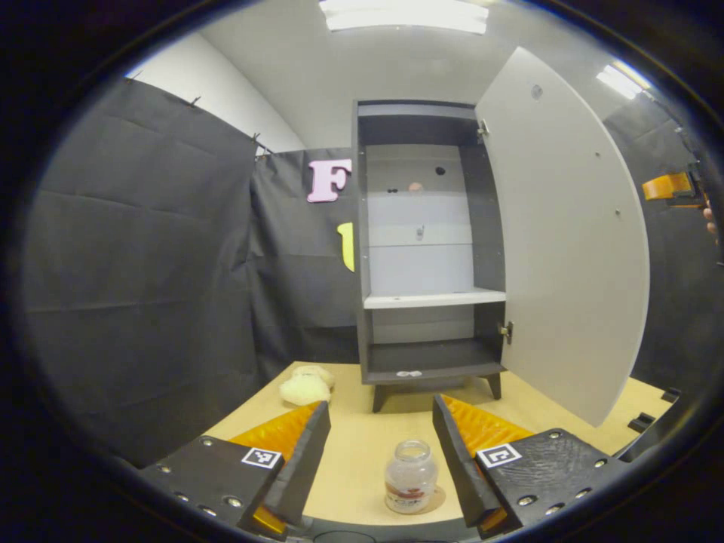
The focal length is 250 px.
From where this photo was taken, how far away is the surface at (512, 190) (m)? Estimated at 0.424 meters.
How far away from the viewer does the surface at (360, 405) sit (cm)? Maybe 58.8 centimeters.
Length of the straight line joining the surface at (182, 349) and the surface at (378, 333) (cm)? They're about 77.2 centimeters apart.
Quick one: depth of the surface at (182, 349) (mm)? Approximately 712 millimeters.
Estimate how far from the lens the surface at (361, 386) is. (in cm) About 70.1 centimeters.
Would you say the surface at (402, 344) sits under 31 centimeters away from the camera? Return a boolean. False
